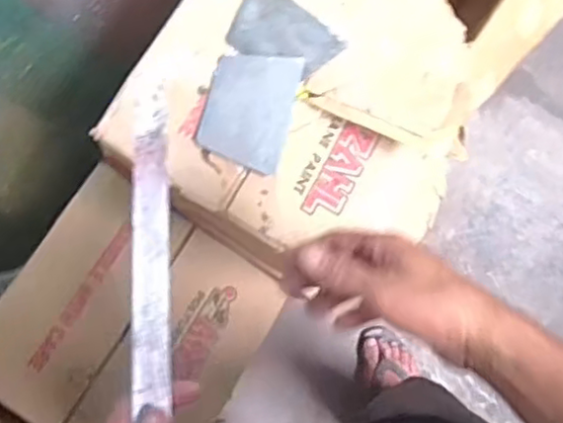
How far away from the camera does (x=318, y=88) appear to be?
2.491 feet

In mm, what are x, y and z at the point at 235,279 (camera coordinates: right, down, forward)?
(-69, 94, 988)

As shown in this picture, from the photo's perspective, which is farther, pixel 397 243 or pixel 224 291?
pixel 224 291

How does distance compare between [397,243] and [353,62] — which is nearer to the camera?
[397,243]

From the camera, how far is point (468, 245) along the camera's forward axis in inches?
57.47

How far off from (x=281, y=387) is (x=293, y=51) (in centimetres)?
81.4

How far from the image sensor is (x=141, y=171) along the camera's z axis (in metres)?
0.494

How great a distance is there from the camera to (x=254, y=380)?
1.365 meters

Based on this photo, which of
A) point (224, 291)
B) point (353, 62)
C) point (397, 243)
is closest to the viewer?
point (397, 243)

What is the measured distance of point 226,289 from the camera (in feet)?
3.231

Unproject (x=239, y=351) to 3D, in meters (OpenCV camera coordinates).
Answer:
(-0.061, 0.191, 0.969)

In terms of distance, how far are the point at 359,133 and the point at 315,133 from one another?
0.173ft

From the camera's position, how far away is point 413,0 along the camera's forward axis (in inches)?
37.74

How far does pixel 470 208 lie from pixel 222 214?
0.878 meters

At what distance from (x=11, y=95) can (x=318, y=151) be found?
47.9 centimetres

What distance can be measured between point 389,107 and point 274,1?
0.186 meters

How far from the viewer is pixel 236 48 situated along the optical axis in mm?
750

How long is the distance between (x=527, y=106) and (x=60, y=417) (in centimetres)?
116.6

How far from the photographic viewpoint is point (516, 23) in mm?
1036

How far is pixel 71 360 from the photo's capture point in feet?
3.108

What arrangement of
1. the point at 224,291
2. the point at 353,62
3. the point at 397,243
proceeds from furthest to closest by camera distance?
the point at 224,291 > the point at 353,62 > the point at 397,243

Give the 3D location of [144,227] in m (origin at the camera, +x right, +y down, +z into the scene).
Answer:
(-0.101, 0.010, 0.487)
